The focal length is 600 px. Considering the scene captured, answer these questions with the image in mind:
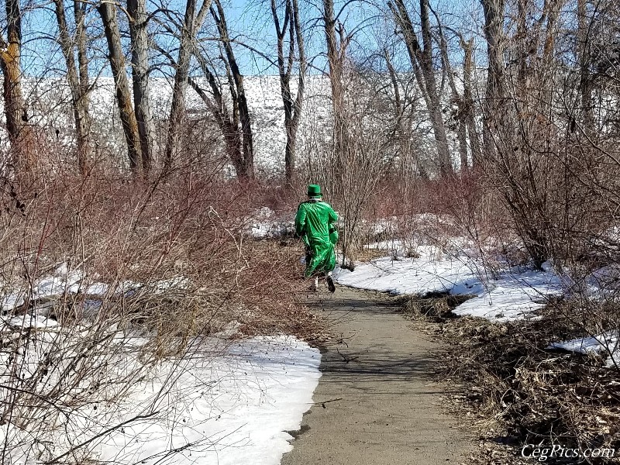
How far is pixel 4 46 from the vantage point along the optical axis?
28.0 ft

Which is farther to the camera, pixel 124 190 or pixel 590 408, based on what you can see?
pixel 124 190

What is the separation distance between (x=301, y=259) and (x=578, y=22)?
21.7 feet

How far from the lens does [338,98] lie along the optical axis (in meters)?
12.8

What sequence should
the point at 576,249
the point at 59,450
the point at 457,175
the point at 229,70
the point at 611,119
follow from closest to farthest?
the point at 59,450
the point at 611,119
the point at 576,249
the point at 457,175
the point at 229,70

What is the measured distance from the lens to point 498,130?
8.86 m

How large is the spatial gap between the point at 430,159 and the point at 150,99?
1319 cm

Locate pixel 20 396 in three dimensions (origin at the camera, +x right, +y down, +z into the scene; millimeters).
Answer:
(-1608, 911, 3330)

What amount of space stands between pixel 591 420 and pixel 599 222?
2289 mm

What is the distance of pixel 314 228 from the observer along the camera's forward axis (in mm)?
9227

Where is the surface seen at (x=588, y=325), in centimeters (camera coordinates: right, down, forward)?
(262, 87, 564)

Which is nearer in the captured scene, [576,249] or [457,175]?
[576,249]

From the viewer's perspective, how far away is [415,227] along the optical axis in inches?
569

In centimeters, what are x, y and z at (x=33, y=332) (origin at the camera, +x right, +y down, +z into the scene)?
(-172, 62, 374)

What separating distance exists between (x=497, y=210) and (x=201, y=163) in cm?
665

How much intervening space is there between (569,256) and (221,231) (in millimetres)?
3593

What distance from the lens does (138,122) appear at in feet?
41.4

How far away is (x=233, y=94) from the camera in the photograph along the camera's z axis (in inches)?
931

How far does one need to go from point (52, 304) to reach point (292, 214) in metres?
14.0

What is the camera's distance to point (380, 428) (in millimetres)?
4477

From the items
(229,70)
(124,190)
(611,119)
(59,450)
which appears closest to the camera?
(59,450)

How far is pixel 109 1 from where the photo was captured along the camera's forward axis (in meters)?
12.2
